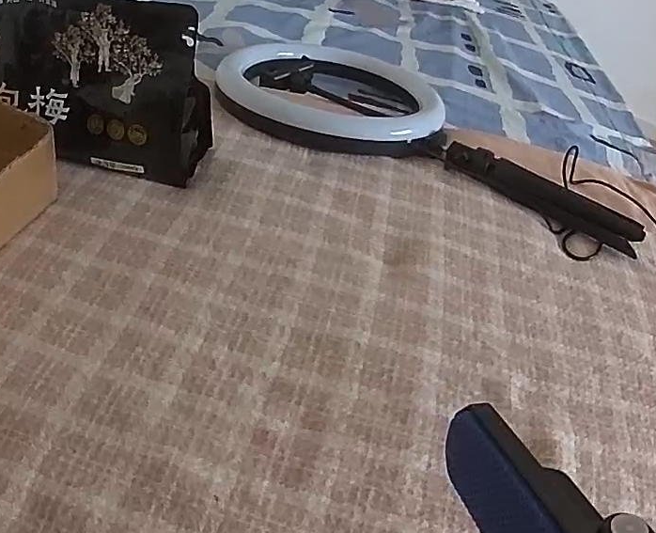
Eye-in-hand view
Estimate, in the real 3D scene, the distance from the surface at [5, 423] to the surface at [517, 340].
(A) 68.1 cm
(B) 33.5 cm
(C) 138.4 cm
(D) 16.5 cm

B

How far back from the lens is the surface at [268, 122]?
(A) 24.8 cm
(B) 53.5 cm

B

does the surface at [529, 529] exceed 3 cm in distance from the camera
(A) No
(B) Yes

B

Along the viewing direction, how far away is the surface at [5, 423]?
(A) 136.9 cm
(B) 46.2 cm
(C) 79.5 cm
(D) 26.8 cm

D

Say whether the surface at [317, 365] sits closer to the lens than the surface at [418, 14] does.
(A) No
(B) Yes

B

What's the camera's distance to the surface at [517, 340]?
(A) 40.0 cm
(B) 65.1 cm

A

What's the as-the-crow-flies distance from the surface at [418, 14] to the surface at [317, 365]?
(A) 148.9 cm
(B) 87.2 cm

B

